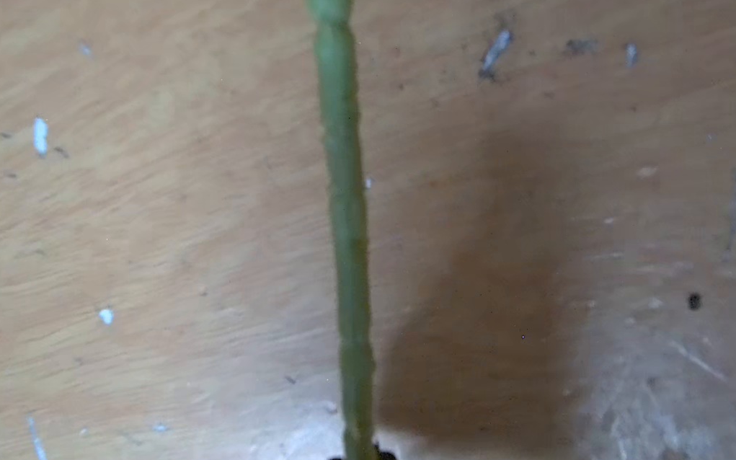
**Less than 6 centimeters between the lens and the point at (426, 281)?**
Nope.

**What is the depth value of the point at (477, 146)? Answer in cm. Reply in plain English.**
From where the picture was taken, the point at (477, 146) is about 10 centimeters away.

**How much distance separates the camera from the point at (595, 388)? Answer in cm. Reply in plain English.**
The point at (595, 388) appears at a camera distance of 10 centimeters.

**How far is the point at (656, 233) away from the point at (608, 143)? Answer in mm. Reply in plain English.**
From the point at (656, 233) to the point at (608, 143) it is 18 millimeters.

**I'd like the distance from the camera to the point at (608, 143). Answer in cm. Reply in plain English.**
The distance between the lens and the point at (608, 143) is 9 centimeters.

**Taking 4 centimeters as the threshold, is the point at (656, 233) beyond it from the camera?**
Yep.

